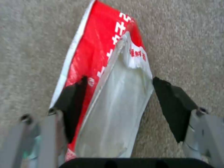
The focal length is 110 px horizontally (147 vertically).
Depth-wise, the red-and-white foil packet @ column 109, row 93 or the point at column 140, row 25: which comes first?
The red-and-white foil packet @ column 109, row 93

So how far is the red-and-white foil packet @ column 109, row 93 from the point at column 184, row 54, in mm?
99 mm

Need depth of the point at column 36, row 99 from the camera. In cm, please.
13.2 cm

